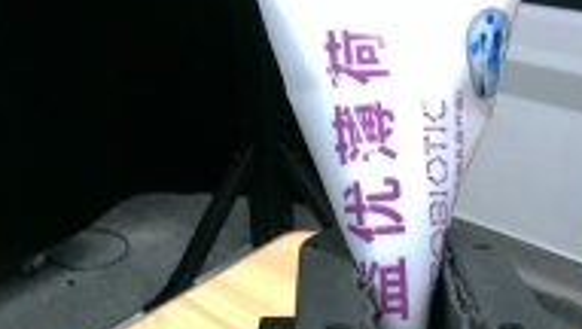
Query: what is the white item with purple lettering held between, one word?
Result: Jaws
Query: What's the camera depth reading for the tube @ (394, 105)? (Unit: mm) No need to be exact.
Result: 86 mm.
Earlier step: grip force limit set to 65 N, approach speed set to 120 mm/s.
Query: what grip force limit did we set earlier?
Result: The grip force limit was set to 65 N.
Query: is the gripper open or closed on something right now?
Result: Closed on an item
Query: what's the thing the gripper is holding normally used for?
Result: It's normally used to hold toothpaste and squeeze it out for brushing teeth.
